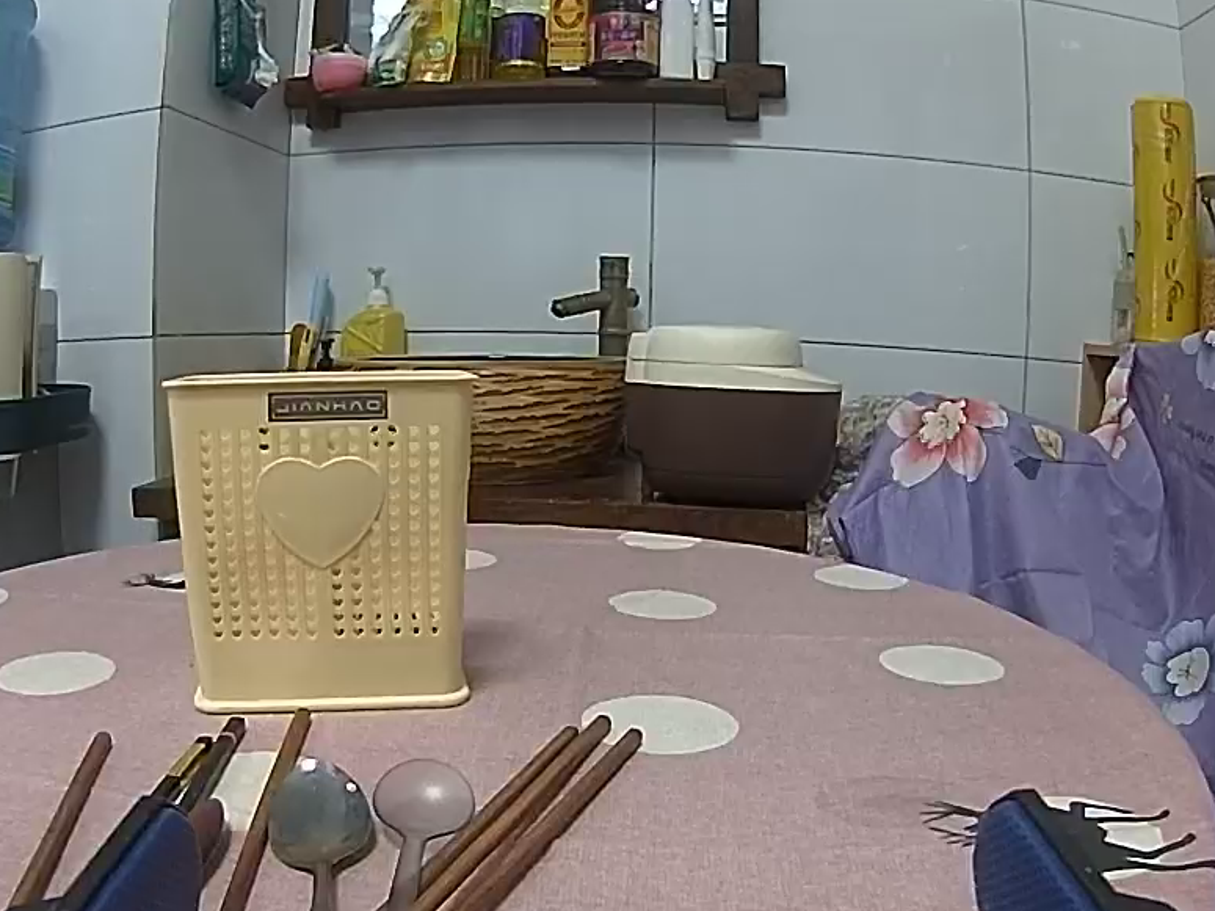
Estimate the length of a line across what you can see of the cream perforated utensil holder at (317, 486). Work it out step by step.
Physical span: about 13.0 cm
Edges: (182, 545), (465, 536)
Span in pixels = sqrt((465 - 182)^2 + (545 - 536)^2) = 283 px
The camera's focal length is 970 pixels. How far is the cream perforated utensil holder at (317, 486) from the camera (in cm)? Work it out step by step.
Distance from the camera = focal length * physical span / span in pixels = 970 * 13.0 / 283 = 44.6 cm
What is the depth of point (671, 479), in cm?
101.0
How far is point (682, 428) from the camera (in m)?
0.982
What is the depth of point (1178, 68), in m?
1.245
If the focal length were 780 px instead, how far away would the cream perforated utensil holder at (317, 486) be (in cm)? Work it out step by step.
Distance from the camera = focal length * physical span / span in pixels = 780 * 13.0 / 283 = 35.8 cm
